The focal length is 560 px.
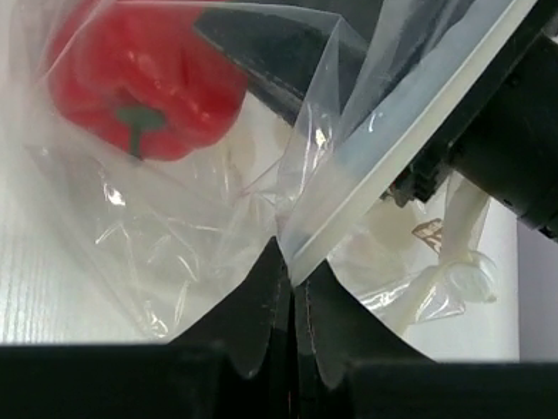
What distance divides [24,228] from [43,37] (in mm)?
84

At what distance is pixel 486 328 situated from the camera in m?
0.56

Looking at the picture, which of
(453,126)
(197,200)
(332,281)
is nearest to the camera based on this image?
(332,281)

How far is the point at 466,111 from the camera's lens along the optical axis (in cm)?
17.2

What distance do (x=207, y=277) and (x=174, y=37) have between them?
0.443 feet

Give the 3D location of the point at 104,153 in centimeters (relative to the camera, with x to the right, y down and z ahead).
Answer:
(-8.2, -2.7, 26.1)

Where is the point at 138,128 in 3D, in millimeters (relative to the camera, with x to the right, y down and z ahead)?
(-63, -36, 249)

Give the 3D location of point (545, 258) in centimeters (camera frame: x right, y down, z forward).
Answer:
(31.2, 5.7, 64.6)

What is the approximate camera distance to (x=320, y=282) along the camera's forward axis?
4.41 inches

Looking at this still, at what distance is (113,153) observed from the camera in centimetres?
26.2

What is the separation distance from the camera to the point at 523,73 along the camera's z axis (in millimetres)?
175

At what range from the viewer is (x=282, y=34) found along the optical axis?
0.612ft

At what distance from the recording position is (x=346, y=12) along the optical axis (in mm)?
177

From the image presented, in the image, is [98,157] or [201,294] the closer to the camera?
[98,157]

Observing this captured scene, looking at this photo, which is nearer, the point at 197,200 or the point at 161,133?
the point at 161,133

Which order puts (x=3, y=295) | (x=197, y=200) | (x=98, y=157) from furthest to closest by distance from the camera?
(x=197, y=200), (x=98, y=157), (x=3, y=295)

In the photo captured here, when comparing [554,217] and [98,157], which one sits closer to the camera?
[554,217]

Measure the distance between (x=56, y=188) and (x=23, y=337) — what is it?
64 mm

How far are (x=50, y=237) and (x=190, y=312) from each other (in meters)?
0.09

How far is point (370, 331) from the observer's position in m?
0.09

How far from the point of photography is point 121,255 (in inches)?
10.65

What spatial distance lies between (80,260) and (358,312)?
7.46 inches

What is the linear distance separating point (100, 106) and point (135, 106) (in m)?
0.02
